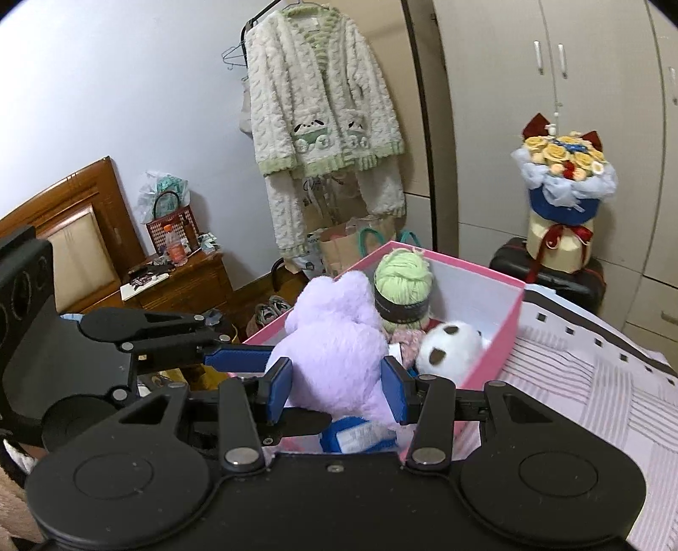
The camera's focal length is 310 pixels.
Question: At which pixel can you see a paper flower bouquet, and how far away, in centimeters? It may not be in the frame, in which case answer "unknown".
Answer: (563, 178), 51 cm

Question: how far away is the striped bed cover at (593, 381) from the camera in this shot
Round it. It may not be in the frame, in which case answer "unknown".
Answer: Approximately 29 cm.

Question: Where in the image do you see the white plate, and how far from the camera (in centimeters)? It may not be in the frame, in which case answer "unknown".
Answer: unknown

